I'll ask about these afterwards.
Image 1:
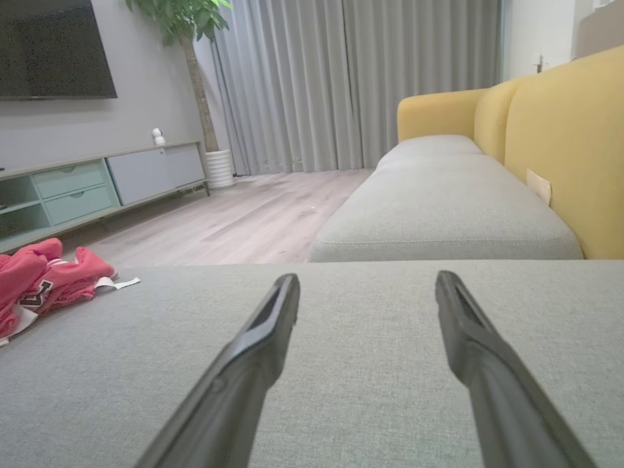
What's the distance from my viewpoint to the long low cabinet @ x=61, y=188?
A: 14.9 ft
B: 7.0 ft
B
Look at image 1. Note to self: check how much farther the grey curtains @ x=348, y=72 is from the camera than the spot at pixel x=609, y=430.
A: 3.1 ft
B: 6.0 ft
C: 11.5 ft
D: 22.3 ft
C
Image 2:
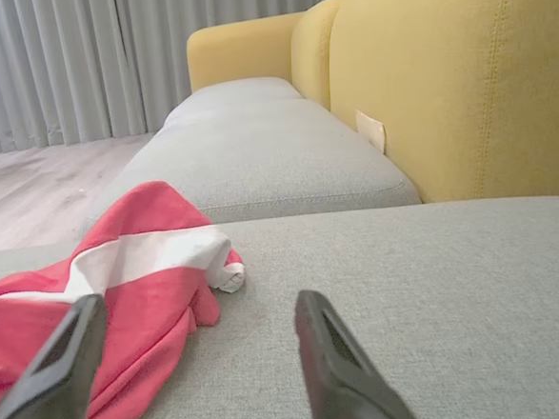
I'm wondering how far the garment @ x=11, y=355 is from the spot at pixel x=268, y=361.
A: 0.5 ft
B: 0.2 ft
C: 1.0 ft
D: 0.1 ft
A
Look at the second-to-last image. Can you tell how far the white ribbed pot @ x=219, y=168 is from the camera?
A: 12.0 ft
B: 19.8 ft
A
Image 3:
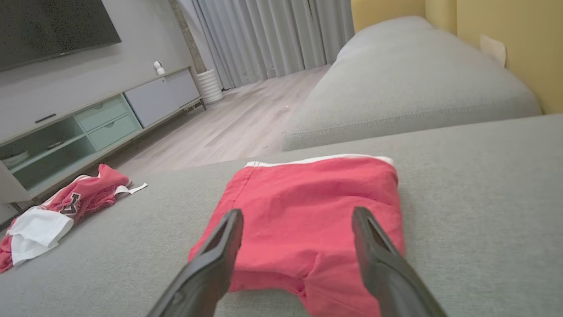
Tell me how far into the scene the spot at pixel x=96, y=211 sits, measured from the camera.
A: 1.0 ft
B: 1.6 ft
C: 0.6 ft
B
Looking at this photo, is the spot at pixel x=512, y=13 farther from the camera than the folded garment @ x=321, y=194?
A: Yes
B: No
A
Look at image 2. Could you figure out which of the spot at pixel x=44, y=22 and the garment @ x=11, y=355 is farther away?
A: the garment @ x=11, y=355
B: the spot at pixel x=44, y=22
B
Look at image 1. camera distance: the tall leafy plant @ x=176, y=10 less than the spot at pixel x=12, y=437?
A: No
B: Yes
A
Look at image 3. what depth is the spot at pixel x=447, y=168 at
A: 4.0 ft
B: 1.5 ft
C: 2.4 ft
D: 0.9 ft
D
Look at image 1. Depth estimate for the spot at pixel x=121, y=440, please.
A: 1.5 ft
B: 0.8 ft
B
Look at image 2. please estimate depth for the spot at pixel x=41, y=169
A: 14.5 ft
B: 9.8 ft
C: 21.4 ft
B
